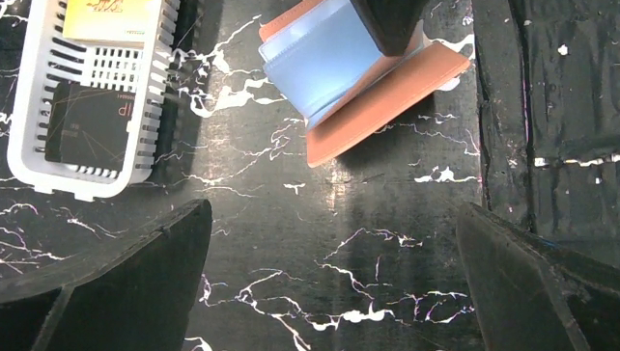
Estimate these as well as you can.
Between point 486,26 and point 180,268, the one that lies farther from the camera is point 486,26.
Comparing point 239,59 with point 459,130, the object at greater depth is point 239,59.
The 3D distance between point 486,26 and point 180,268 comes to 26.4 centimetres.
